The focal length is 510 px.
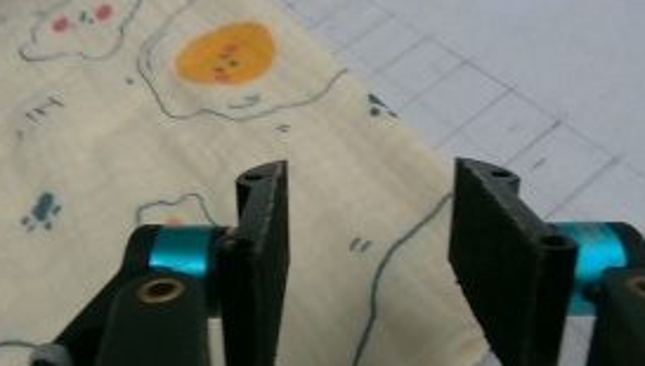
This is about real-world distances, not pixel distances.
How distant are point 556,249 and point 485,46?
0.131 metres

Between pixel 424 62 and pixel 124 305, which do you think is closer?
pixel 124 305

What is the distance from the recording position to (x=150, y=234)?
82mm

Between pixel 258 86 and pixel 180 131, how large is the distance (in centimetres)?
3.3

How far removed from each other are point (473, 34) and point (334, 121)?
0.209 ft

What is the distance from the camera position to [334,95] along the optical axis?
173mm

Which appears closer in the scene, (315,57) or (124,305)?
(124,305)

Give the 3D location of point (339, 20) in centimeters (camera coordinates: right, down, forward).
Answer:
(0.7, -6.5, 20.4)

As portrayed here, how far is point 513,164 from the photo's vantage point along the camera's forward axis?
6.04 inches

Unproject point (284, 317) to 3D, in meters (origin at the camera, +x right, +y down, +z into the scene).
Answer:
(-0.010, 0.036, 0.137)

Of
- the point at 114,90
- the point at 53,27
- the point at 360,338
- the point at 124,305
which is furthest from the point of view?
the point at 53,27

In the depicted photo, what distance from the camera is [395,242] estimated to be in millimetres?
144

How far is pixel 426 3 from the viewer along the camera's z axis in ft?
0.660

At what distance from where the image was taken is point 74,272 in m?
0.160

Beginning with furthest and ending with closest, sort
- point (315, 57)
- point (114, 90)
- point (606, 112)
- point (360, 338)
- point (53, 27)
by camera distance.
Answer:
point (53, 27) → point (114, 90) → point (315, 57) → point (606, 112) → point (360, 338)

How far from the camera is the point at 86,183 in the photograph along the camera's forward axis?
0.591 feet

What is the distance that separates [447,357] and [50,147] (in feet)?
0.528

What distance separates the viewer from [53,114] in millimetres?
204

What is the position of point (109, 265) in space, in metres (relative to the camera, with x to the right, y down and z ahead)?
(-0.066, 0.026, 0.158)

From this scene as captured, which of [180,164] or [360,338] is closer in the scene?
[360,338]

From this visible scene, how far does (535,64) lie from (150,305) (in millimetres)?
155

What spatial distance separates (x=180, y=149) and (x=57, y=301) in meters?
0.062

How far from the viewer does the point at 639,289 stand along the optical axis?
0.066m
